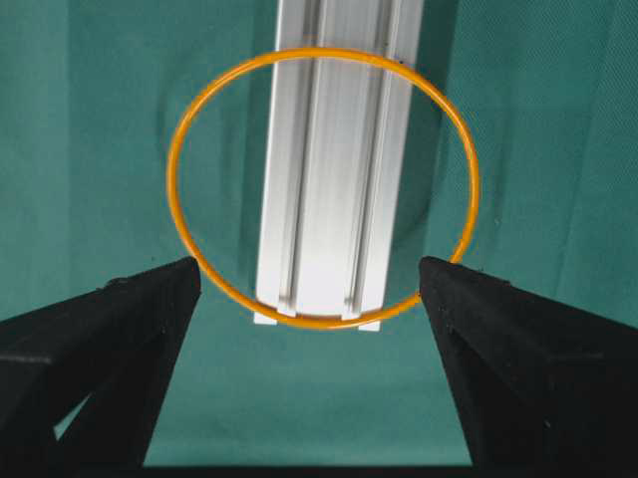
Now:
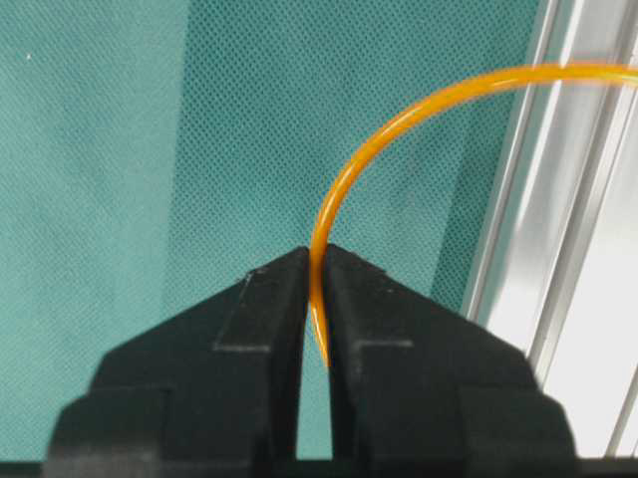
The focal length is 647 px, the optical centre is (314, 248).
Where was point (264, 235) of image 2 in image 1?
[132, 166]
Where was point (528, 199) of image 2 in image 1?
[278, 123]
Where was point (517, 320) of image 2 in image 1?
[285, 197]
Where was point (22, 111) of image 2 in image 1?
out of view
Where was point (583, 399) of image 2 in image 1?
[334, 245]
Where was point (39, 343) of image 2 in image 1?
out of view
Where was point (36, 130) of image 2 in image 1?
out of view
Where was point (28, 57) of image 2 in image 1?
out of view
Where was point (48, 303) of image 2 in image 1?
out of view
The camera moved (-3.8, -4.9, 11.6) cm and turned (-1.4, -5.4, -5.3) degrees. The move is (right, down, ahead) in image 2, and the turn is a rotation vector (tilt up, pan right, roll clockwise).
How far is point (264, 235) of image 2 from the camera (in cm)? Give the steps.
In image 1: (132, 166)
Lens distortion: small
Corrected for the turn = (132, 166) rotated by (1.4, 5.4, 5.3) degrees = (205, 138)
Parallax in y = 138 − 235 = -97 px
Pixels from centre = 138 − 248 = -110 px
Depth = (focal length × move down − pixels from centre × move ahead) ÷ parallax = (647 × (-4.9) − (-110) × 11.6) ÷ (-97) = (-3170.3 − (-1276)) ÷ (-97) = -1894.3 ÷ (-97) = 19.5 cm
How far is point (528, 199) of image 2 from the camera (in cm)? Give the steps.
In image 1: (278, 123)
Lens distortion: small
Corrected for the turn = (278, 123) rotated by (1.4, 5.4, 5.3) degrees = (351, 107)
Parallax in x = 351 − 528 = -177 px
Pixels from centre = 351 − 314 = 37 px
Depth = (focal length × move right − pixels from centre × move ahead) ÷ parallax = (647 × (-3.8) − 37 × 11.6) ÷ (-177) = (-2458.6 − 429.2) ÷ (-177) = -2887.8 ÷ (-177) = 16.3 cm
